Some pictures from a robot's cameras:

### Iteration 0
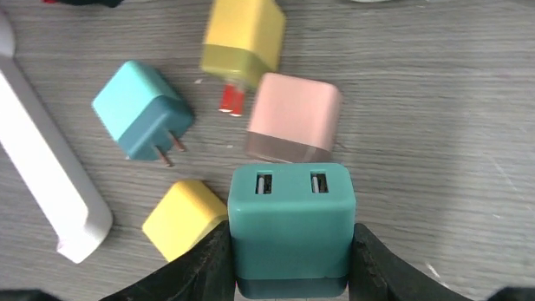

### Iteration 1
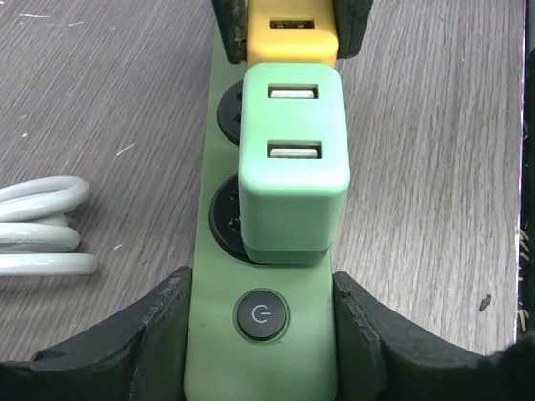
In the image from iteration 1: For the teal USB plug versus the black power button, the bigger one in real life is the teal USB plug.
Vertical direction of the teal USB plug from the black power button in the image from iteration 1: up
